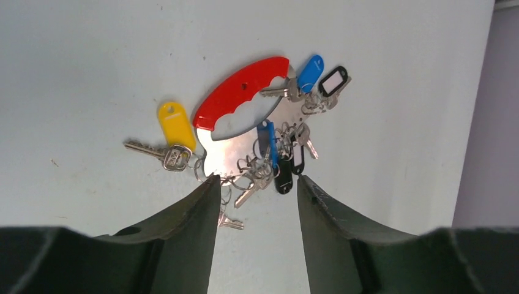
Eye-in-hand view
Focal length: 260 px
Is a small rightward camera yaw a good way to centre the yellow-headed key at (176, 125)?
no
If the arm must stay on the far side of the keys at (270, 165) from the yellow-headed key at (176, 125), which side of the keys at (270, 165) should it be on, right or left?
right
